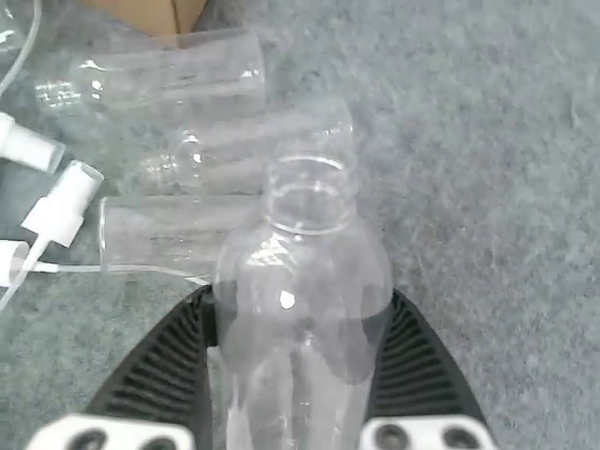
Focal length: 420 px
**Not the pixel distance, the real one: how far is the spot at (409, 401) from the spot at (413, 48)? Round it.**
0.26m.

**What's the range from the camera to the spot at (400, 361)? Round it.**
0.10m.

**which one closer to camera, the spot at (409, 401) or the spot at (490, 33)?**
The spot at (409, 401).

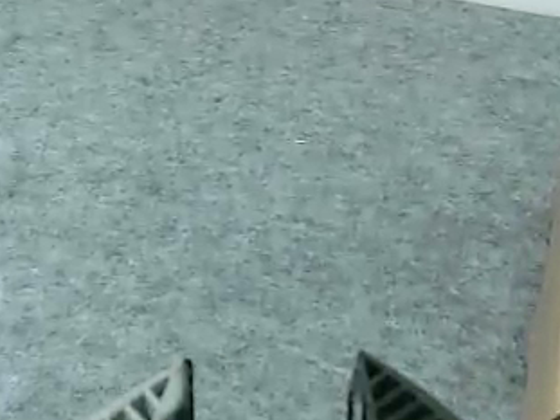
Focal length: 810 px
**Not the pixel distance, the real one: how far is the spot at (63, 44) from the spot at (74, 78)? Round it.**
0.03m.

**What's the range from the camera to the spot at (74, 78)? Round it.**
0.39m.

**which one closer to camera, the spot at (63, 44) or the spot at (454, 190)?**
The spot at (454, 190).

